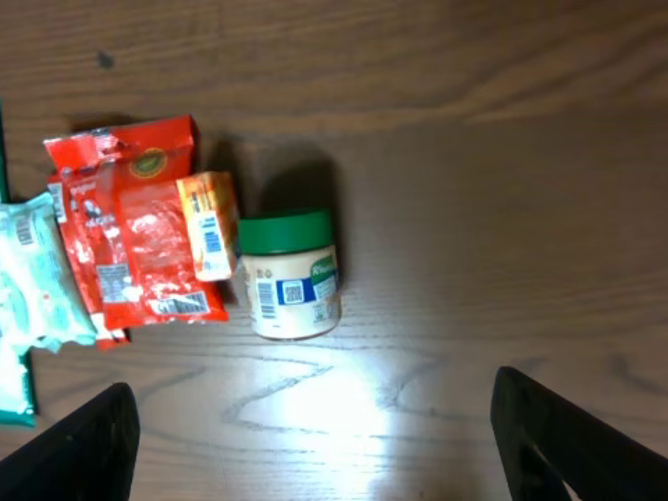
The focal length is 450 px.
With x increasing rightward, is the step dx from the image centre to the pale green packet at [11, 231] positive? No
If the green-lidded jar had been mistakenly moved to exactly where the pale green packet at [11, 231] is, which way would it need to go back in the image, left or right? Right
